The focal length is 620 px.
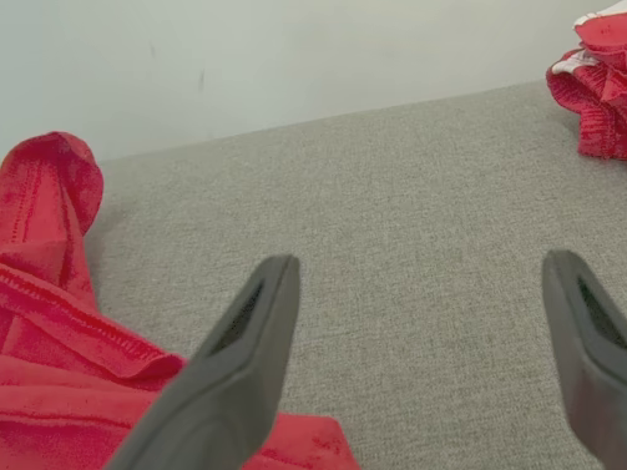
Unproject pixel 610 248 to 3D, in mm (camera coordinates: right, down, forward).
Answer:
(125, 6, 244)

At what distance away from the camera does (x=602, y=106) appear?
302mm

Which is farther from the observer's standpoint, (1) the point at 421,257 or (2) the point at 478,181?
(2) the point at 478,181

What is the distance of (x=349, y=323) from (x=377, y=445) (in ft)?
0.186

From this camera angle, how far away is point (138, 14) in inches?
22.97

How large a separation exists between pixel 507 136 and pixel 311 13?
287mm

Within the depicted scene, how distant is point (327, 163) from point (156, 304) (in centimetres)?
13.4

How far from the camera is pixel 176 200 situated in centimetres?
37.3

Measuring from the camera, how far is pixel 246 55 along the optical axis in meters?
0.597

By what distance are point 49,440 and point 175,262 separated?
0.394ft

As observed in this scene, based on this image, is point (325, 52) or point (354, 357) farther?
point (325, 52)

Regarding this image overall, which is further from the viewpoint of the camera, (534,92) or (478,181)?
(534,92)

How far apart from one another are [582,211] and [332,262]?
119 mm

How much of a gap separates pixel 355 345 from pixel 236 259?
0.088 metres

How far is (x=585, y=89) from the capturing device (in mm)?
318

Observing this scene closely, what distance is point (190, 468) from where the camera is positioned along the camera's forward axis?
7.5cm

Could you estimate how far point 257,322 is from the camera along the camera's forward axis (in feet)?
0.312

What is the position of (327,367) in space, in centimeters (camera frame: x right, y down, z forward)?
(0.6, 4.8, 23.3)

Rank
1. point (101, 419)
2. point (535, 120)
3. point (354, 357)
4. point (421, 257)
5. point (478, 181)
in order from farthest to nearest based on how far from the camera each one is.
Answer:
point (535, 120) → point (478, 181) → point (421, 257) → point (354, 357) → point (101, 419)

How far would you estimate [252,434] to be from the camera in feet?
0.292

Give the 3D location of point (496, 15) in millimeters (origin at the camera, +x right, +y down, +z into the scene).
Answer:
(171, -209, 555)

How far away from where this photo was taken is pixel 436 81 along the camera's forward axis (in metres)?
0.594

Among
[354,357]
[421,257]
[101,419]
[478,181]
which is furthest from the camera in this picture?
[478,181]
